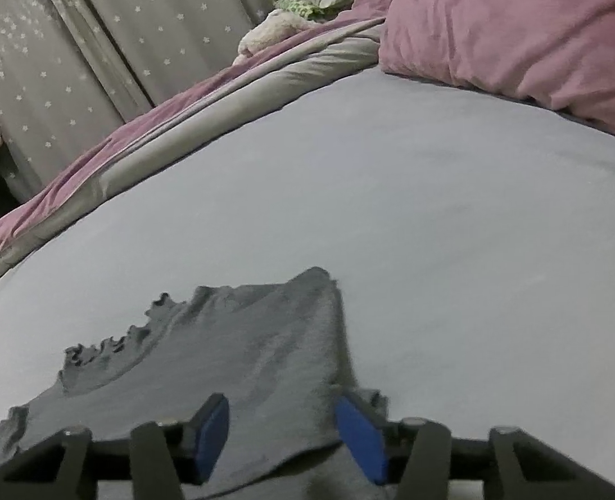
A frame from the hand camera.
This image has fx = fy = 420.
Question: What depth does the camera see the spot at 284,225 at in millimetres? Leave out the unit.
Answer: 401

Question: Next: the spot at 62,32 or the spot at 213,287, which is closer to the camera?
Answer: spot at 213,287

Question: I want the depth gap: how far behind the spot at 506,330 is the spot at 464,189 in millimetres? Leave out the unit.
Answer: 119

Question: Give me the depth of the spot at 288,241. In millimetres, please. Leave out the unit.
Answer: 374

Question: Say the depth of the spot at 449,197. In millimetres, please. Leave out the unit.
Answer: 320

